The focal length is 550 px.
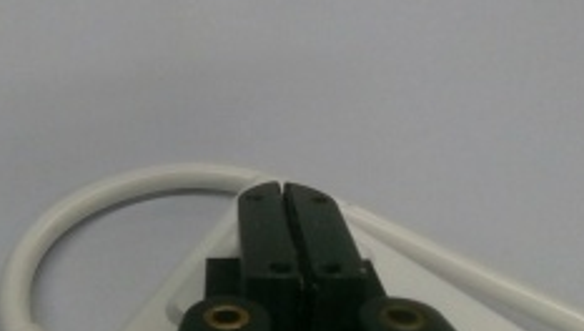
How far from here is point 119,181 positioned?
0.144 metres

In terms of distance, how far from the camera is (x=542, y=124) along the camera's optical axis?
7.65 inches

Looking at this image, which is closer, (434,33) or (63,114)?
(63,114)

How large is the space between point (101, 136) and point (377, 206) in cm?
8.4

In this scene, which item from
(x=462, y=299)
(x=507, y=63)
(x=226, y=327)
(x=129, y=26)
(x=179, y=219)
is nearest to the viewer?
(x=226, y=327)

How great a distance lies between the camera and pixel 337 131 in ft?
0.579

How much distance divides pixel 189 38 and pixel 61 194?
0.075 meters

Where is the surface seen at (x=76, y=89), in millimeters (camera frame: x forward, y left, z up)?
(168, 69, 24)

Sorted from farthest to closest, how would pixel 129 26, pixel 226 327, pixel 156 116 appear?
pixel 129 26 → pixel 156 116 → pixel 226 327

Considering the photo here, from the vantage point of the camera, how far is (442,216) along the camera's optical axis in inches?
6.45

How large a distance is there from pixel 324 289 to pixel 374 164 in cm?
9.8

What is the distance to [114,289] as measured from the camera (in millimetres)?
131

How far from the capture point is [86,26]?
0.185 meters

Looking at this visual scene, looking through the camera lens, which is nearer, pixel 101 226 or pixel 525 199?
pixel 101 226

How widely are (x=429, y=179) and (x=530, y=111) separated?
2.04 inches

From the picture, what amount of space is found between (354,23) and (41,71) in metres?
0.113

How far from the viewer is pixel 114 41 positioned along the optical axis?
7.20 inches

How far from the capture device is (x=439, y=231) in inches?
6.32

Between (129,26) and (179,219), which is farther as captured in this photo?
(129,26)

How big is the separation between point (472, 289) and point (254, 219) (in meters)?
0.083

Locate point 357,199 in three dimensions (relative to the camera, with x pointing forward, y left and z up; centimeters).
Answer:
(16.2, -1.8, -1.0)

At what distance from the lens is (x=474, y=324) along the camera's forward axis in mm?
118

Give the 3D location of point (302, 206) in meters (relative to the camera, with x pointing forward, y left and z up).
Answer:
(0.097, -0.001, -0.007)
